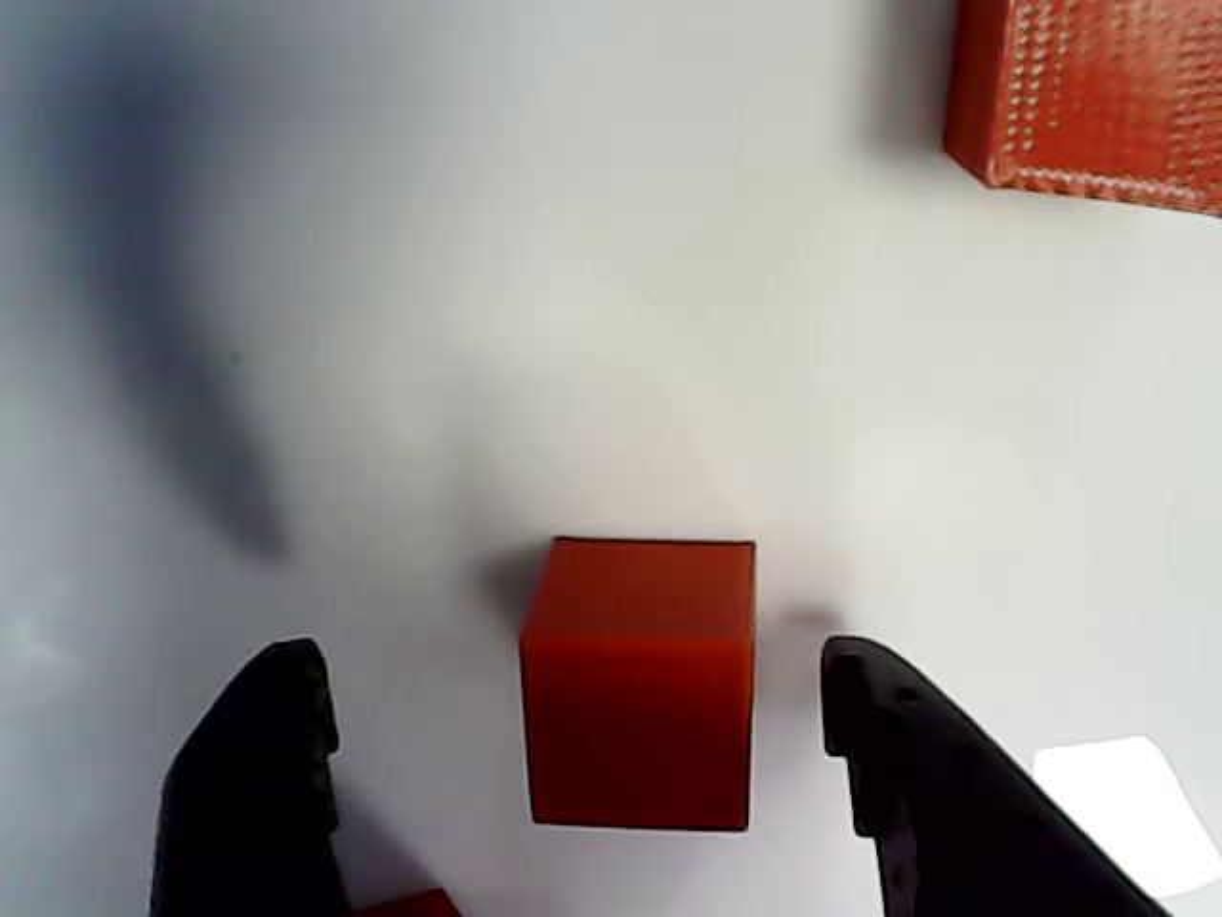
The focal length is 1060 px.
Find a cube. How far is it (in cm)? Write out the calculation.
Position in the image: (638, 631)
Opposite edges: (522, 681), (752, 687)
Size in pixels = sqrt((752 - 522)^2 + (687 - 681)^2) = 230 px
Physical size ≈ 1.9 cm
Distance from the camera = focal length * physical size / size in pixels = 1060 * 1.9 / 230 = 8.8 cm
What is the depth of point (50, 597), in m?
0.108
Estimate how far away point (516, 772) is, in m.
0.112
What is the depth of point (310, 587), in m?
0.105
